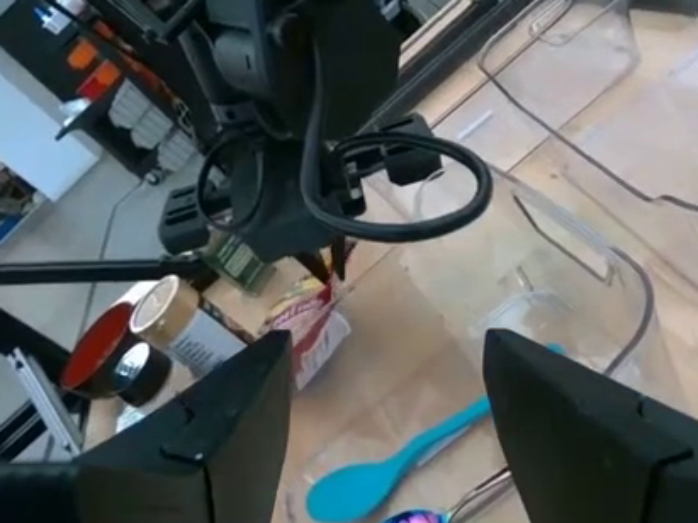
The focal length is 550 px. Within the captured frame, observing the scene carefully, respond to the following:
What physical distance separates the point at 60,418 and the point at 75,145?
15.543 ft

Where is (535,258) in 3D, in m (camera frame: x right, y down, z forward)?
(0.128, -0.002, 0.378)

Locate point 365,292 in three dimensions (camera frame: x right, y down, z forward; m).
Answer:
(0.014, 0.027, 0.475)

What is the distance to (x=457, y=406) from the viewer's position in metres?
0.342

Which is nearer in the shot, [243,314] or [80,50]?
[243,314]

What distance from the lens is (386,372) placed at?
15.69 inches

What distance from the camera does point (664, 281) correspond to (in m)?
0.309

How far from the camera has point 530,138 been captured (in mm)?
464

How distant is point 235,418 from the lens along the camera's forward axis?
6.7cm

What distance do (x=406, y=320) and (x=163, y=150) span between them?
257.2 cm

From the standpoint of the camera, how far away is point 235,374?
0.082m

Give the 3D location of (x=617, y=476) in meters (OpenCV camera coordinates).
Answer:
(0.031, 0.025, 0.065)

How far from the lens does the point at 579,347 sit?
0.316m

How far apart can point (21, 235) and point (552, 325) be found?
5.466 meters

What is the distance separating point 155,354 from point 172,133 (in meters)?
2.476

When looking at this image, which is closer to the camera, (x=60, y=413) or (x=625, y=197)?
(x=625, y=197)

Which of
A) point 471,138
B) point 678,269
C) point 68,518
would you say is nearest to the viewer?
point 68,518

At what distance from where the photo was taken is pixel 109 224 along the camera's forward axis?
448.9cm

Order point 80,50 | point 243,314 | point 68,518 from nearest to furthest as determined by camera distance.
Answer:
1. point 68,518
2. point 243,314
3. point 80,50

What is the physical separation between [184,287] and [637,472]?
424 mm

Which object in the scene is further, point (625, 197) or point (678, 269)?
point (625, 197)

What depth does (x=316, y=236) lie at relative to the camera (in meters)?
0.290

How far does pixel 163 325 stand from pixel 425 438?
0.742 feet
